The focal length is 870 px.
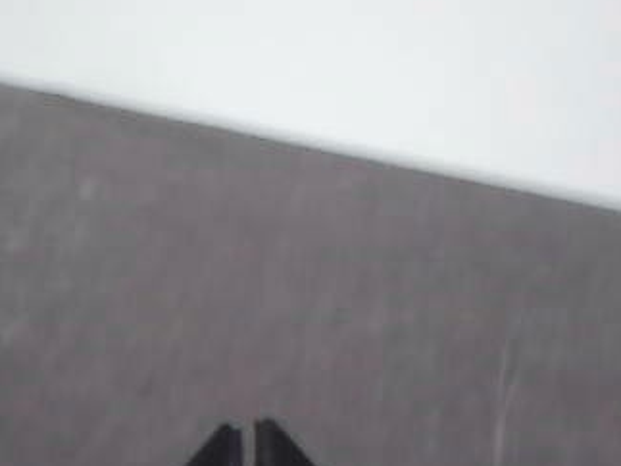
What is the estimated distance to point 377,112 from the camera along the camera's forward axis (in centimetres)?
71.5

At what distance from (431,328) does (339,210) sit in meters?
0.149

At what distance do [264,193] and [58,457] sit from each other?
31.2 cm

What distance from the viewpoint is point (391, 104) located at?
2.335 feet

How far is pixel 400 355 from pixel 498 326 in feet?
0.267

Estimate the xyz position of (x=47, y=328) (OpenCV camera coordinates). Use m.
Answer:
(-0.127, 0.046, 0.413)

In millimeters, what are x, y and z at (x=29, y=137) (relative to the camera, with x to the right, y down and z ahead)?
(-204, -69, 621)

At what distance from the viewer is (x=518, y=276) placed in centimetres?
58.2

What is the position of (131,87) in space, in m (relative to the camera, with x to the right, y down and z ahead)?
(-0.149, -0.121, 0.716)

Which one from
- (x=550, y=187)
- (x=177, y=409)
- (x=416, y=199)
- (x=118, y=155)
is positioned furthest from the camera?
(x=550, y=187)

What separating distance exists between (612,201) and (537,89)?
0.117m

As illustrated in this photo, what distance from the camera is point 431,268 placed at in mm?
566

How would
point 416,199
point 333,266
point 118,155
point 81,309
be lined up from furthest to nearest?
point 416,199 > point 118,155 > point 333,266 > point 81,309

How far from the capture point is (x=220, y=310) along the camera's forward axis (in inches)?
18.20

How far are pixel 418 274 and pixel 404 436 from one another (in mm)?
169

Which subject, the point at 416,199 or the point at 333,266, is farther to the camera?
the point at 416,199

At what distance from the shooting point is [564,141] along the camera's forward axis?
2.357 feet

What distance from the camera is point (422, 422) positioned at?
1.351 ft

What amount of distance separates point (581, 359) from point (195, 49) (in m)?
0.383

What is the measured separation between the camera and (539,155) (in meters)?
0.725

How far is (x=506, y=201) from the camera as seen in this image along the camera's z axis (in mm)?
711

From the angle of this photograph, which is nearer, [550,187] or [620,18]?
[620,18]

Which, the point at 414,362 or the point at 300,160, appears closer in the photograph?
the point at 414,362
